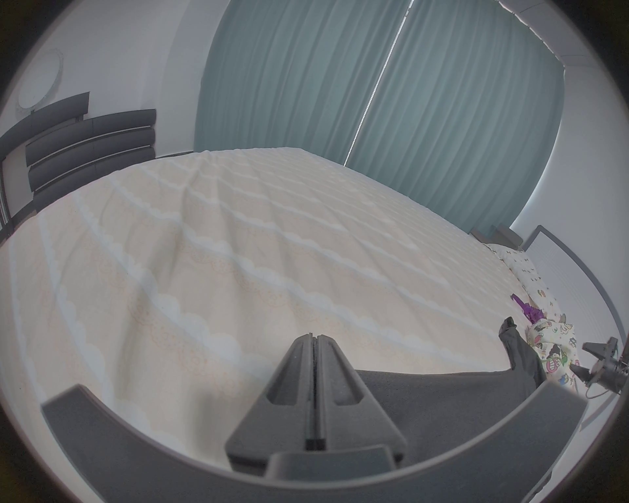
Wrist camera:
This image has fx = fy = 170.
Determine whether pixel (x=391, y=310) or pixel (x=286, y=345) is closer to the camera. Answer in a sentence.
Comparing pixel (x=391, y=310) and pixel (x=286, y=345), the smaller distance from the camera belongs to pixel (x=286, y=345).
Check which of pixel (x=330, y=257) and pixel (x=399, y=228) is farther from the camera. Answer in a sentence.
Seen from the camera, of pixel (x=330, y=257) and pixel (x=399, y=228) the further one is pixel (x=399, y=228).
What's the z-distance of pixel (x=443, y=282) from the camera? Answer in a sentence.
From the viewpoint of this photo, pixel (x=443, y=282) is 10.6 inches away.
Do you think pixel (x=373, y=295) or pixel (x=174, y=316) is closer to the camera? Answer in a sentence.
Looking at pixel (x=373, y=295) and pixel (x=174, y=316), what sits nearer the lens is pixel (x=174, y=316).
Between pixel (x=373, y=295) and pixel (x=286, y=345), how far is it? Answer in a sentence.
The segment joining pixel (x=286, y=345) and pixel (x=373, y=295) has a length of 4.6 inches.
